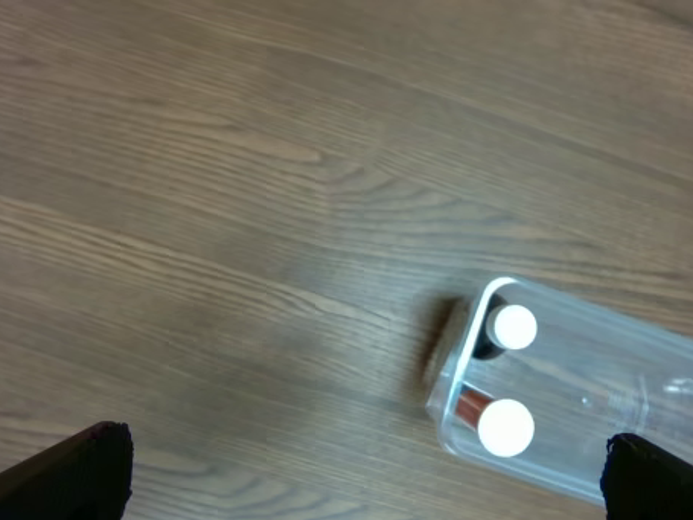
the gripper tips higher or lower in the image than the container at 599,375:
Lower.
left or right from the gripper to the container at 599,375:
Right.
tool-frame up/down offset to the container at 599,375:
Down: 21.1 centimeters.
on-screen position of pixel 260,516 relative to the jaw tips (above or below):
Below.
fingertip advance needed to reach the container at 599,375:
29.9 centimeters.
